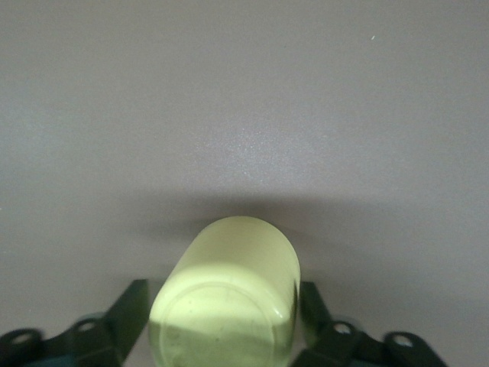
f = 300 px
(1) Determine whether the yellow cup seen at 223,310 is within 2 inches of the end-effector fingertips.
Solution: No
